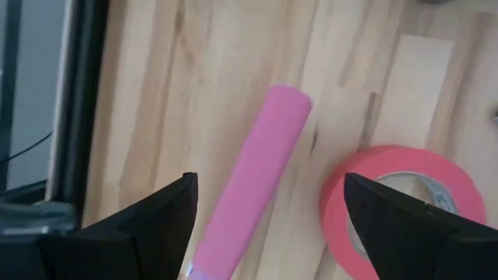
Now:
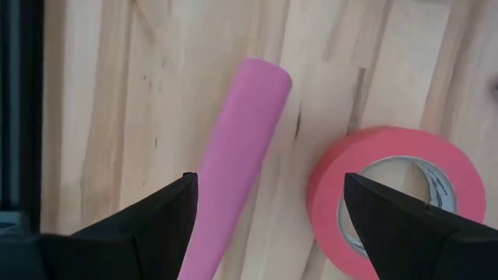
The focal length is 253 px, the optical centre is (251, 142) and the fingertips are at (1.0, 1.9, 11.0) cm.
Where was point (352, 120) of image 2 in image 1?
[363, 138]
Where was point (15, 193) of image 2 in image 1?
[68, 187]
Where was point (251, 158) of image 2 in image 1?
[275, 167]
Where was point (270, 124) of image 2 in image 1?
[292, 139]
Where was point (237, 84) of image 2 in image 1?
[267, 106]
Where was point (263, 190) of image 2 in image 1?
[280, 199]
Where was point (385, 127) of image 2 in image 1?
[393, 146]
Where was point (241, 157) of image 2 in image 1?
[267, 166]
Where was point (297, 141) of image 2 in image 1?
[313, 155]
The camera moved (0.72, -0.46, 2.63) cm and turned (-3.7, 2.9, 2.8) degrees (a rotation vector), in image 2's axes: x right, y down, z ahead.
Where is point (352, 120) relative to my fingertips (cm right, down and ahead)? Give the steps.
In image 1: (363, 138)
Lens distortion: small
With the camera's turn undone = (363, 138) rotated by (3.7, -2.9, -2.8) degrees = (348, 117)
Disparity in x = 348 - 352 = -4 px, too small to triangulate
Depth by eye ≈ 19.0 cm
Right of the camera = (x - centre x) × depth / focal length = (352 - 251) × 19.0 / 253 = 7.6 cm
Down from the camera = (y - centre y) × depth / focal length = (120 - 142) × 19.0 / 253 = -1.7 cm
From the fingertips = (right, down, depth) - fingertips = (7.6, -1.7, 19.0) - (1.0, 1.9, 11.0) = (6.6, -3.6, 8.0) cm
Between the fingers? no
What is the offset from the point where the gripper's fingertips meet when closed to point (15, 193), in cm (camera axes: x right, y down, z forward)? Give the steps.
In image 1: (68, 187)
Lens distortion: small
With the camera's turn undone = (68, 187) rotated by (3.7, -2.9, -2.8) degrees = (52, 181)
Disparity in x = 52 - 15 = 37 px
Pixels from centre = 52 - 251 = -199 px
Depth = (focal length × move right - pixels from centre × move ahead) / disparity = (253 × 0.72 - (-199) × 2.63) / 37 = (182.16 - (-523.37)) / 37 = 705.53 / 37 = 19.1 cm
Right of the camera ≈ -18.1 cm
Down from the camera ≈ 3.9 cm
From the fingertips = (right, down, depth) - fingertips = (-18.1, 3.9, 19.1) - (1.0, 1.9, 11.0) = (-19.1, 2.0, 8.1) cm
Between the fingers? no
